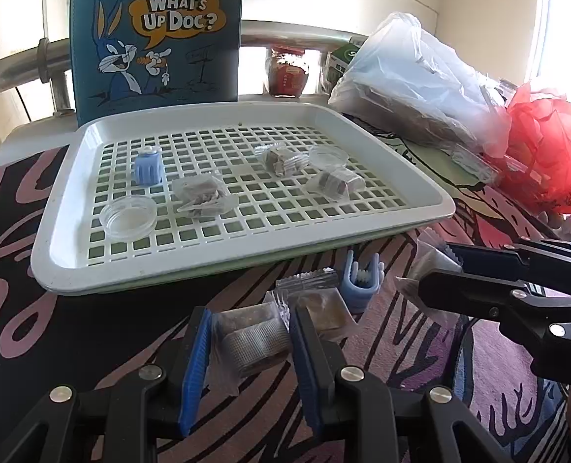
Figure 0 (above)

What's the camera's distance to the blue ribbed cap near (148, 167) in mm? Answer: Along the camera's viewing axis, the blue ribbed cap near (148, 167) is 218 mm out.
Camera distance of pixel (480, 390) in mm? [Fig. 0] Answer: The distance from the camera to pixel (480, 390) is 140 mm.
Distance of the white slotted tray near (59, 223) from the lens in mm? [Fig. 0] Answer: Relative to the camera, the white slotted tray near (59, 223) sits at a depth of 151 mm.
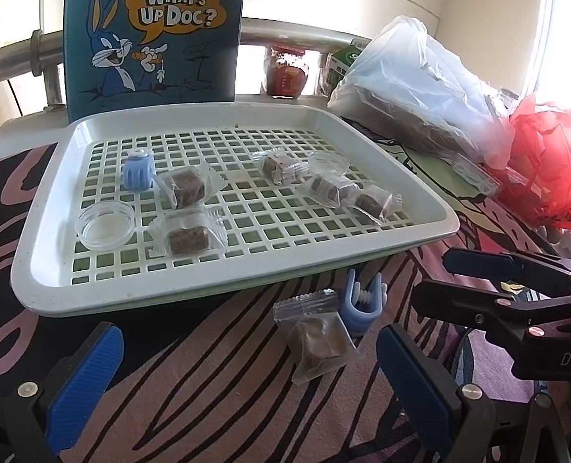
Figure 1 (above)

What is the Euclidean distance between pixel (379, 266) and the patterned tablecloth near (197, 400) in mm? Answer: Pixel (379, 266) and the patterned tablecloth near (197, 400) are 155 mm apart.
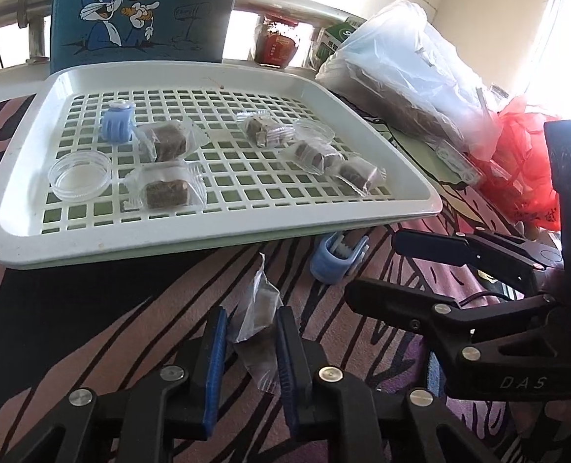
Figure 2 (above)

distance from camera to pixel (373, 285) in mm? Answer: The depth of pixel (373, 285) is 132 mm.
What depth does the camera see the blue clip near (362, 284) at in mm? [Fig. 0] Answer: From where the picture was taken, the blue clip near (362, 284) is about 181 mm away.
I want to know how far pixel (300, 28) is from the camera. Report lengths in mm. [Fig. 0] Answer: The depth of pixel (300, 28) is 529 mm.
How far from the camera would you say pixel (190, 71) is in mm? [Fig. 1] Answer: The depth of pixel (190, 71) is 383 mm.
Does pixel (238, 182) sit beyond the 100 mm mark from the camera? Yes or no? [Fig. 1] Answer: yes
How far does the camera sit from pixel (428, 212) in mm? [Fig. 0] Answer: Pixel (428, 212) sits 214 mm from the camera.
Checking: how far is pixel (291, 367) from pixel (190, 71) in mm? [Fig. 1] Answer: The distance from pixel (291, 367) to pixel (190, 71) is 411 mm.
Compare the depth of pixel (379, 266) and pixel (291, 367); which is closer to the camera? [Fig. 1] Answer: When pixel (379, 266) and pixel (291, 367) are compared by distance to the camera, the closer is pixel (291, 367).
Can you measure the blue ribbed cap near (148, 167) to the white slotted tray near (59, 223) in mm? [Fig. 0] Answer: A straight line from the blue ribbed cap near (148, 167) to the white slotted tray near (59, 223) would be 88 mm long.
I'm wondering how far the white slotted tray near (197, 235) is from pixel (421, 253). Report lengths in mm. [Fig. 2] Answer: The vector from pixel (421, 253) to the white slotted tray near (197, 235) has a length of 143 mm.
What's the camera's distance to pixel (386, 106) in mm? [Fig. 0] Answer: The distance between the lens and pixel (386, 106) is 429 mm.
